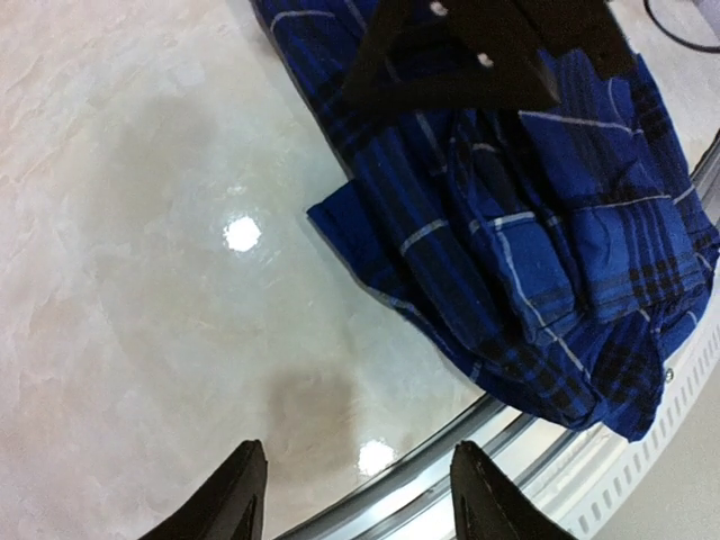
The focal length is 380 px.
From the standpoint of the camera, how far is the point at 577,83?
0.563 ft

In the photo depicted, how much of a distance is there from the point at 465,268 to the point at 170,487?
148 millimetres

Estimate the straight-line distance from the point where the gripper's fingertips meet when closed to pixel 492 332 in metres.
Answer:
0.061

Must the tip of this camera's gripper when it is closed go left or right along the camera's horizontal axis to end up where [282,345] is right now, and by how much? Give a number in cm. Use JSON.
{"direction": "left", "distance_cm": 3.0}

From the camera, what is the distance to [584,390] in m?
0.117

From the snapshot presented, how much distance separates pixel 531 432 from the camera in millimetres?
164

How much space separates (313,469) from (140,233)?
4.77 inches

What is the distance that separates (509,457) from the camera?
16.0 cm

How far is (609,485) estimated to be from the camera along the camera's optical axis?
6.68 inches

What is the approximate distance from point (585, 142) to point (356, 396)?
6.66 inches

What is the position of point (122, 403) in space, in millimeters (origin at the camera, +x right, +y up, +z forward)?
(-96, -57, 129)

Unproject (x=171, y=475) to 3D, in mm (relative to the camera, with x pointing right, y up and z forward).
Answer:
(-77, -87, 129)

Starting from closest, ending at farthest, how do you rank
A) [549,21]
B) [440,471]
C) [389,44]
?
[549,21], [389,44], [440,471]

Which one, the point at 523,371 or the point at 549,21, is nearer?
the point at 549,21

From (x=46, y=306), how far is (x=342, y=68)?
0.165 metres

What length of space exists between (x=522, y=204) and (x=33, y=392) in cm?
23.5

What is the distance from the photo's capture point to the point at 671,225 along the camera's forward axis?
163mm

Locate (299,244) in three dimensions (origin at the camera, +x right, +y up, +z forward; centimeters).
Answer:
(-2.4, 0.8, 15.5)

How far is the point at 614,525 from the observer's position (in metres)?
0.167

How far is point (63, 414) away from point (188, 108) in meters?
0.147

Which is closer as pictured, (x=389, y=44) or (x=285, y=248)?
(x=389, y=44)

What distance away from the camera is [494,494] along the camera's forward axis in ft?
0.214

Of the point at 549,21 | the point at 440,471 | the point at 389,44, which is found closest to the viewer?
the point at 549,21

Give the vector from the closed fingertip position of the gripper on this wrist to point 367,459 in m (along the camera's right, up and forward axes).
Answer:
(0.004, -0.030, 0.055)

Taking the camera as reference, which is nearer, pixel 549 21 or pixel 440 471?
pixel 549 21

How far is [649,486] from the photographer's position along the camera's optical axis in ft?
0.583

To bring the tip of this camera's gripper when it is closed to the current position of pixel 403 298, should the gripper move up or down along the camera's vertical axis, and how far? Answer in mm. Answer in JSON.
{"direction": "up", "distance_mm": 39}
